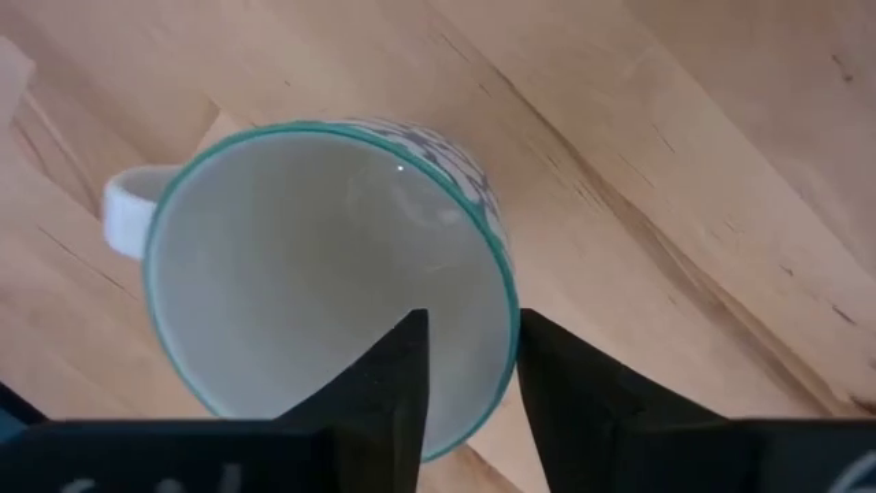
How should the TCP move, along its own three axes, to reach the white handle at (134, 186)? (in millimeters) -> Shift 88 millimeters left, 31 millimeters up and 16 millimeters forward.
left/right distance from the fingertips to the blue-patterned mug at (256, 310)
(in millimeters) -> It comes to 62 millimeters left.
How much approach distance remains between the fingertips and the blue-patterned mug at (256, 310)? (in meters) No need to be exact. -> That'd be 0.02 meters.
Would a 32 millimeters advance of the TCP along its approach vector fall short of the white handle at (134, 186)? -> No.
